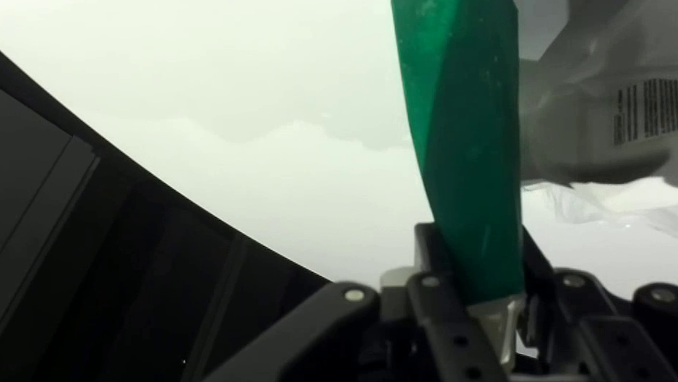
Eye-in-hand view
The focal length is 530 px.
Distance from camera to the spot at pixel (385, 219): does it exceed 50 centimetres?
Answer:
no
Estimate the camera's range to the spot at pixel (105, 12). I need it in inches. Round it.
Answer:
10 inches
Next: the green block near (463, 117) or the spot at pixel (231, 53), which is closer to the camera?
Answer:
the green block near (463, 117)
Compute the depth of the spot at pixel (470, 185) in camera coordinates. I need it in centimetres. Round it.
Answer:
14 centimetres
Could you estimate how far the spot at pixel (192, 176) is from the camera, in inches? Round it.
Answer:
15 inches
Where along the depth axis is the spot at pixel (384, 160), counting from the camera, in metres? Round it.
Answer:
0.30 metres
